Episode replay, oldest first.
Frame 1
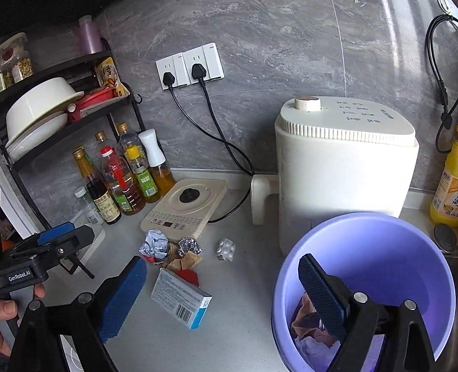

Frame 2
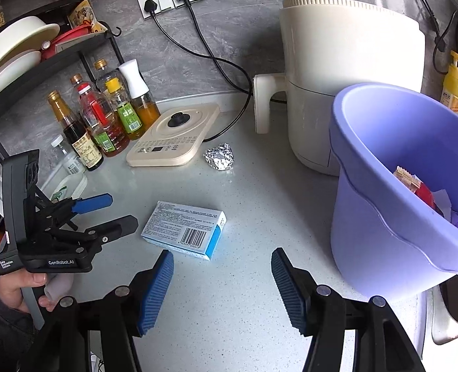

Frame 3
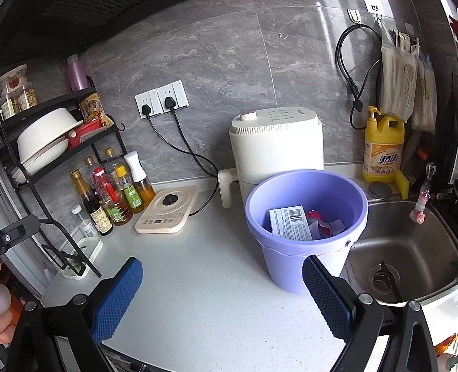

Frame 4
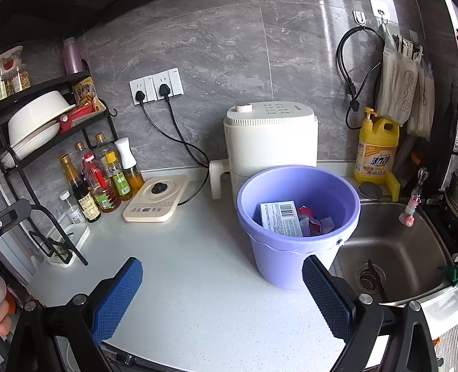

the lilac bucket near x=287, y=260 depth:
26.4 cm.
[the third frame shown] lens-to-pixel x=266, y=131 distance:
36.5 cm.
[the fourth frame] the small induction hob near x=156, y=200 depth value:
59.1 cm.
